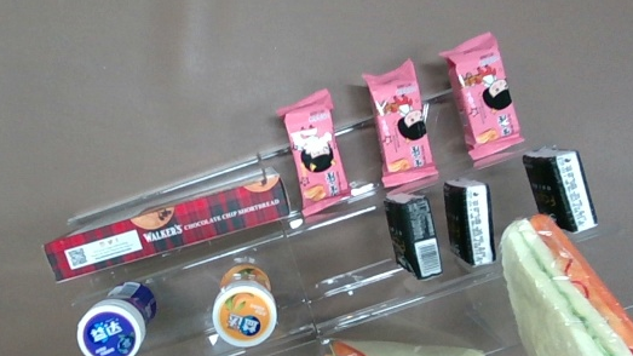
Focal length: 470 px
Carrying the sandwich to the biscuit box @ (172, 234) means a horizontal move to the left in the frame.
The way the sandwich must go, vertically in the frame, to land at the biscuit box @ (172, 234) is up.
